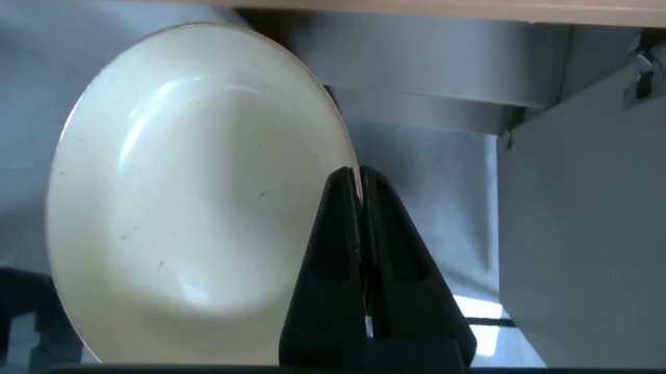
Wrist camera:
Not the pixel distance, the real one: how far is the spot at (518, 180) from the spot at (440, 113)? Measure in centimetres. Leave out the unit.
27.7
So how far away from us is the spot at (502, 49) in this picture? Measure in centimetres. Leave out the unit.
49.8
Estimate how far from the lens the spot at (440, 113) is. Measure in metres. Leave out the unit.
0.832
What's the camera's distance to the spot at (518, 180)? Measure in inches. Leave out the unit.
24.6
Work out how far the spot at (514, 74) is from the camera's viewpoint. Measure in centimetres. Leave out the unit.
49.7
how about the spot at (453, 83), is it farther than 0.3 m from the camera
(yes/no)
Yes
